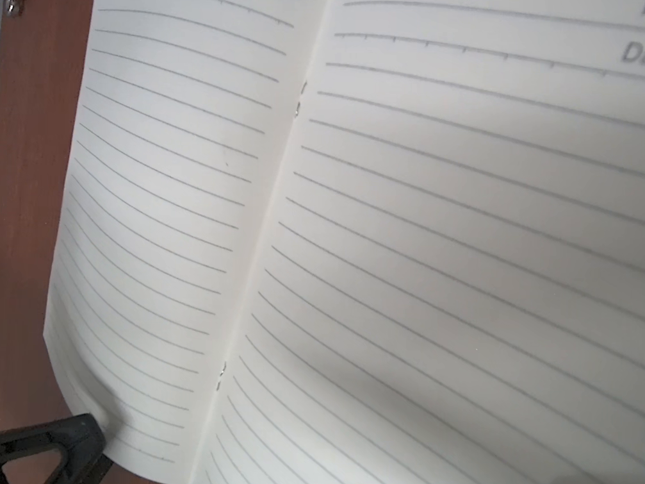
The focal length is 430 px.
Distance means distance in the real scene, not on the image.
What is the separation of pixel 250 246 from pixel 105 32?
0.425 ft

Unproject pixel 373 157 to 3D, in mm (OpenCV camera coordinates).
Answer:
(14, -22, 129)

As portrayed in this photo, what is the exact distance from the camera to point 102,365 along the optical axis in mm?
204

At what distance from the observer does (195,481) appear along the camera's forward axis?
175 millimetres

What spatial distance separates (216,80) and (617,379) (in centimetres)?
15.1

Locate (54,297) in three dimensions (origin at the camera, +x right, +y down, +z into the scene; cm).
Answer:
(-15.7, 3.1, 24.8)

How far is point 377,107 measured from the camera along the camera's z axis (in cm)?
13.0

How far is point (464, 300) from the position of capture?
0.354 feet

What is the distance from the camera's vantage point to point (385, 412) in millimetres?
118

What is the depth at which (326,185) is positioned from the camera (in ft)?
0.461

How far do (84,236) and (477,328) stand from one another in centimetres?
19.0

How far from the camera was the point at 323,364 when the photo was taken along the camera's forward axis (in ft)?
0.440

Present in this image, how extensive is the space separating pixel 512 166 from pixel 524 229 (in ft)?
0.046

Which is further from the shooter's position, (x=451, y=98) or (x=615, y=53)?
(x=451, y=98)

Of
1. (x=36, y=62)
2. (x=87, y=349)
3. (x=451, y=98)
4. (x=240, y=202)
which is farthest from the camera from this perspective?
(x=36, y=62)

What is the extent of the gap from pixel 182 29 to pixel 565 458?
18.1cm

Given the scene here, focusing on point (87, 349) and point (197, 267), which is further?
point (87, 349)

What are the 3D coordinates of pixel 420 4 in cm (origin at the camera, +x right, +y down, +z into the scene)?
(2.6, -5.9, 12.4)

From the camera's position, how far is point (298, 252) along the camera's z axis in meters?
0.146

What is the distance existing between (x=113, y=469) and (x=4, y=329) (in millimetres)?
235

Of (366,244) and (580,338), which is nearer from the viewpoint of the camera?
(580,338)

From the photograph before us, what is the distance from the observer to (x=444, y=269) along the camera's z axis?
11.2 cm

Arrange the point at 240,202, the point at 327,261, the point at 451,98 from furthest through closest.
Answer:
the point at 240,202, the point at 327,261, the point at 451,98
